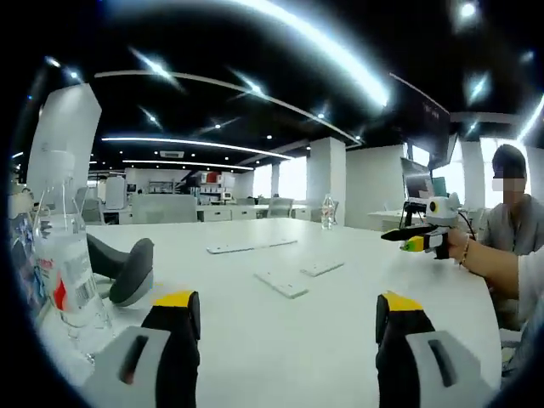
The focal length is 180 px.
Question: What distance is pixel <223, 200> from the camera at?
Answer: 509.7 cm

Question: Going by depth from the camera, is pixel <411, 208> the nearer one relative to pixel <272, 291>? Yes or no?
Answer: no

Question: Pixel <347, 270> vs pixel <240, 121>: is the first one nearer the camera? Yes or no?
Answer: yes

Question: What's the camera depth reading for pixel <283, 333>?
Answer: 16.0 cm

